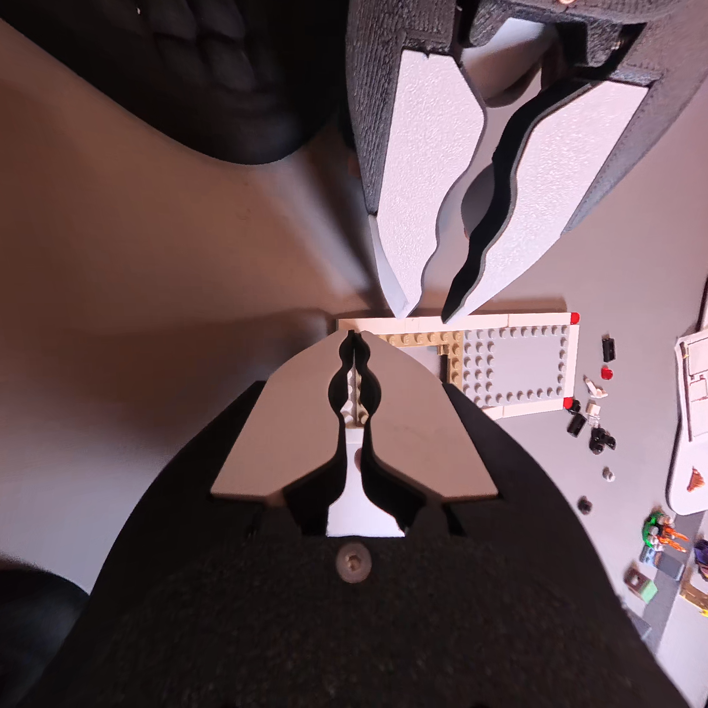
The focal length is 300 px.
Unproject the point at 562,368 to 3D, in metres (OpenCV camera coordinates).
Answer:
(0.137, 0.010, 0.194)

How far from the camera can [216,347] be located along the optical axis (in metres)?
0.14

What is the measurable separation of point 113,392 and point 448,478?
0.444 ft

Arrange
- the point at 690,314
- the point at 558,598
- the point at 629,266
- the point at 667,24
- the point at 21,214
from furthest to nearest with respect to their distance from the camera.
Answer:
1. the point at 690,314
2. the point at 629,266
3. the point at 21,214
4. the point at 667,24
5. the point at 558,598

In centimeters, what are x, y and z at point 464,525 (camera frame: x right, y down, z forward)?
(2.2, 3.4, 5.8)

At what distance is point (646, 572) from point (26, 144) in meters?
0.50

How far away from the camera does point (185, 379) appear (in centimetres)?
13.2

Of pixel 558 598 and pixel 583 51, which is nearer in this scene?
pixel 558 598

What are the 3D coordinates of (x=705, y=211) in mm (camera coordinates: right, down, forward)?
(271, -110, 229)

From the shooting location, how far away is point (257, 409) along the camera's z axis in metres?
0.09

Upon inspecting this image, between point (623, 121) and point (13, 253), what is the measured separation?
0.20 meters

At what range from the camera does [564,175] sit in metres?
0.09

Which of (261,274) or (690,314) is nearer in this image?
(261,274)

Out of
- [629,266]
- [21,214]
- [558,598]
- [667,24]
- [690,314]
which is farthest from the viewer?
[690,314]

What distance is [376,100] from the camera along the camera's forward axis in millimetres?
80

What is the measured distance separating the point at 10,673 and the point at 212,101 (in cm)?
22.1

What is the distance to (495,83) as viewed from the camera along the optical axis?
0.10m

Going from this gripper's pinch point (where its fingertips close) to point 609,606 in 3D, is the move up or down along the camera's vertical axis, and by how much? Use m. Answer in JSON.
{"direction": "down", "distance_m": 0.049}

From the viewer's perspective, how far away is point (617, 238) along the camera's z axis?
204 mm

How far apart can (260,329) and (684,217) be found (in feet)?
1.04

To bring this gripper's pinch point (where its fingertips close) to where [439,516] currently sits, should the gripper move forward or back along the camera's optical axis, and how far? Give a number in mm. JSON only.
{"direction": "back", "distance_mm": 85}

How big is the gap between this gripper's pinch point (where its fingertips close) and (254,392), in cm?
6.4

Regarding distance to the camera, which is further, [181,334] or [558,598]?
[181,334]

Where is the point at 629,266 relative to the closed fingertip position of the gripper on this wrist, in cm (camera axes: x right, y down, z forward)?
(19.6, -5.4, 6.7)

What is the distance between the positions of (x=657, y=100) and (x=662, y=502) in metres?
0.33

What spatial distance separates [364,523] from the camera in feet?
0.56

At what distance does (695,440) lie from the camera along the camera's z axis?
0.841 feet
